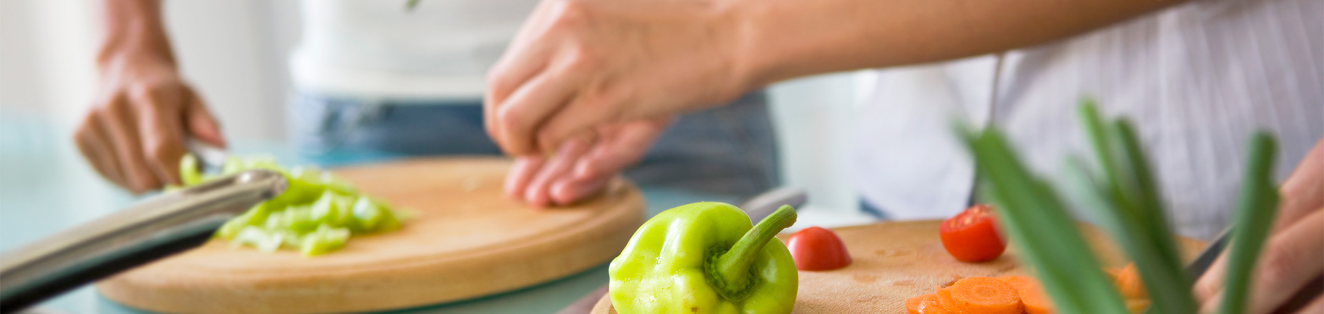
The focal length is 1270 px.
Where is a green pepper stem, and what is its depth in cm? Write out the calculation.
Position in the image: (751, 248)
Edge pixels: (722, 280), (789, 205)
Span in pixels = sqrt((789 - 722)^2 + (280 - 205)^2) = 101 px
Actual span ≈ 4.3 cm
Depth = focal length * actual span / span in pixels = 1270 * 4.3 / 101 = 54.1 cm
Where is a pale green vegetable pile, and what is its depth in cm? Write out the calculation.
Position in the image: (299, 208)
Edge pixels: (185, 184), (397, 227)
Span in pixels = sqrt((397 - 185)^2 + (227 - 184)^2) = 216 px
Actual span ≈ 12.9 cm
Depth = focal length * actual span / span in pixels = 1270 * 12.9 / 216 = 75.8 cm
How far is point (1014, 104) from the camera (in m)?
0.806
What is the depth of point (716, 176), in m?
1.039
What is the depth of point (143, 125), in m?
0.998
